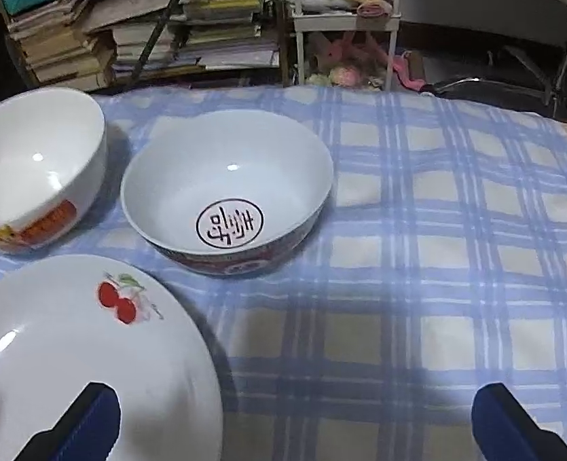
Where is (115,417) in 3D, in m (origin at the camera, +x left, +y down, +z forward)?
(0.044, 0.048, 0.094)

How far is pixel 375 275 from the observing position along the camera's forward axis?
22.5 cm

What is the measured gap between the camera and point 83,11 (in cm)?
82.8

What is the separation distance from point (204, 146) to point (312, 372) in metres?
0.151

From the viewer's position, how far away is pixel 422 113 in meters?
0.323

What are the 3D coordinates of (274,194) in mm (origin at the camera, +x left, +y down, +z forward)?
(6, -23, 267)

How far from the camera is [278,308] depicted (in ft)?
0.722

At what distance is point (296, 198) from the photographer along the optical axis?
25.8 cm

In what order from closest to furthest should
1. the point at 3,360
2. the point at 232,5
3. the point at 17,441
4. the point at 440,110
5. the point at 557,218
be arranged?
the point at 17,441
the point at 3,360
the point at 557,218
the point at 440,110
the point at 232,5

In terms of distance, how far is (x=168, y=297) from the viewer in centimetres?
20.1

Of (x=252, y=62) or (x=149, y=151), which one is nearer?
(x=149, y=151)

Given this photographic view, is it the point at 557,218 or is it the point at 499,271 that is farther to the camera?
the point at 557,218

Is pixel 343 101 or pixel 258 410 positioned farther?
pixel 343 101

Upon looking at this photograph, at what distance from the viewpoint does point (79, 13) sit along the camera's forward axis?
819 millimetres

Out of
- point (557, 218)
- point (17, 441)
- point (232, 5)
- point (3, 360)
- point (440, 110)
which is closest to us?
point (17, 441)

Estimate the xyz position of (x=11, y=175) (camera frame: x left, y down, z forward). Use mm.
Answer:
(219, -49, 286)

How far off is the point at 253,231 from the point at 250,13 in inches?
30.86

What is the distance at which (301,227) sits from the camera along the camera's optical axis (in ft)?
0.649

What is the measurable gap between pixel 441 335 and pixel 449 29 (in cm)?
117.4

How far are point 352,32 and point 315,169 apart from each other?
0.905 meters

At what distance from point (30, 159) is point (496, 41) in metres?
1.259

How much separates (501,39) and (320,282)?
122.2 centimetres

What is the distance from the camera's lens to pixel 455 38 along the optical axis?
109.1 centimetres
